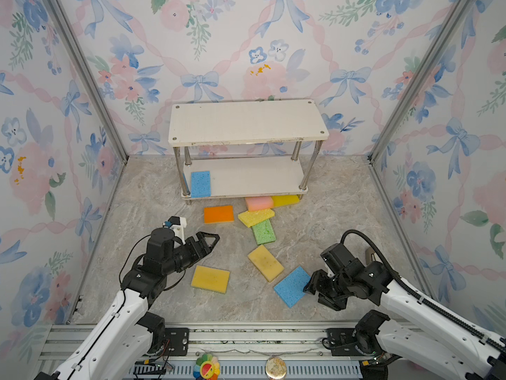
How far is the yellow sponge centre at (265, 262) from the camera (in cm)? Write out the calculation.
Endpoints: (252, 249), (278, 275)
True span ≈ 12.1 cm
Span in pixels = √((278 − 252)² + (275 − 249)²) = 37 px
Focal length ≈ 260 px
Depth = focal length × true span ÷ span in pixels = 260 × 12.1 ÷ 37 = 85.0 cm
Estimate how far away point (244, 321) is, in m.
0.80
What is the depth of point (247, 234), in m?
0.98
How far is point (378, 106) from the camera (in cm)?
106.4
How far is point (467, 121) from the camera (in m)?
0.79
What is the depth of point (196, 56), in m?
0.92
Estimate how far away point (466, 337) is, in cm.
44.3
